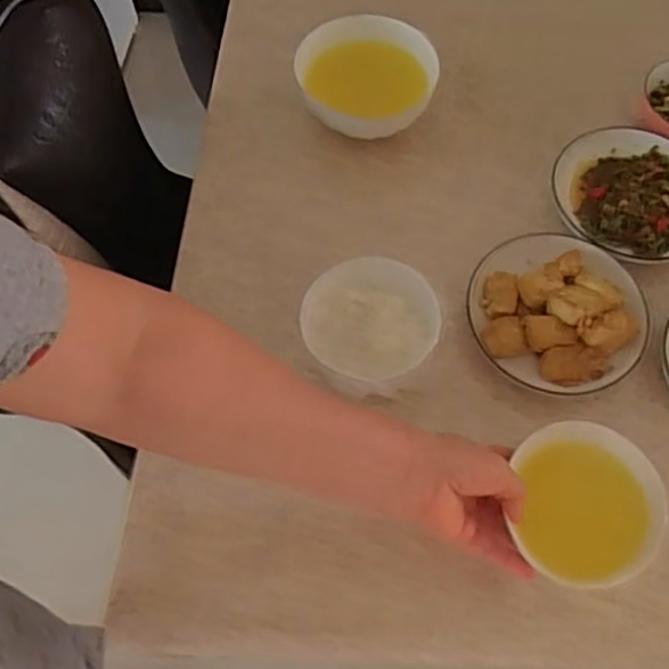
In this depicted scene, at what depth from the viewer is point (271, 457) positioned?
44.9 centimetres

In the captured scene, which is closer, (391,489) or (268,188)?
(391,489)

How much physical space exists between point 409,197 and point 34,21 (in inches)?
15.93

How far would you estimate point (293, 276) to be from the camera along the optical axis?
0.74 meters

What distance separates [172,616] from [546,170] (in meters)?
0.58

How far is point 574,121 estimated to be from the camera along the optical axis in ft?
2.66

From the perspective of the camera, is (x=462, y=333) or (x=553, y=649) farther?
(x=462, y=333)

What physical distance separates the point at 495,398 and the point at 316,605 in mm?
247

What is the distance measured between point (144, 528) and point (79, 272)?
32.9cm

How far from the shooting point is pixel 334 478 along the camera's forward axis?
46.8cm

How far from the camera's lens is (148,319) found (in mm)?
396

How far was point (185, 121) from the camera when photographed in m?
1.95

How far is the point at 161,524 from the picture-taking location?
63.8cm

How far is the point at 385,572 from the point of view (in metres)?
0.62

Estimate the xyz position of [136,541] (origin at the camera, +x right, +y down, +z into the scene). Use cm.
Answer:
(-16.7, 17.5, 63.2)

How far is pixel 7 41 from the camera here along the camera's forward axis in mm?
670

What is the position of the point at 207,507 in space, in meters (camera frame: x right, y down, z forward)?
(-0.110, 0.151, 0.645)

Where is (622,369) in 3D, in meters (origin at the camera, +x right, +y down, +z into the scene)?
(0.274, 0.034, 0.666)

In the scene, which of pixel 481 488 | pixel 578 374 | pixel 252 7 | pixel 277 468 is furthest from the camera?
pixel 252 7

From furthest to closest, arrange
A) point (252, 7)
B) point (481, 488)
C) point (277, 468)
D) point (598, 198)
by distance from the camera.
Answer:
point (252, 7), point (598, 198), point (481, 488), point (277, 468)

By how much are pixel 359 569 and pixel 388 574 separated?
25 millimetres

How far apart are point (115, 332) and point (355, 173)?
0.47 m

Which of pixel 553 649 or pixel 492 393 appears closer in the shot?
pixel 553 649
